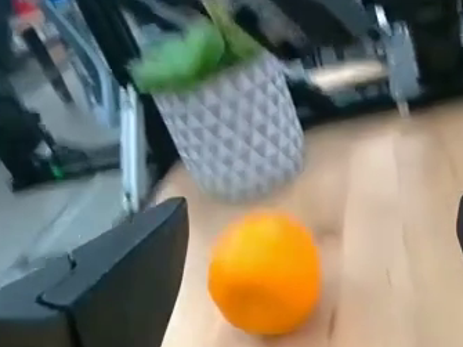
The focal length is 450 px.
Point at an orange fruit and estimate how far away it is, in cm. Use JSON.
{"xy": [266, 273], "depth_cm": 26.8}
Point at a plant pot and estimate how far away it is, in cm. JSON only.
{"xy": [231, 119], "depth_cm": 40.9}
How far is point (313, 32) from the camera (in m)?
0.264
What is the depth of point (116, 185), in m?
0.585
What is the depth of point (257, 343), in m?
0.291
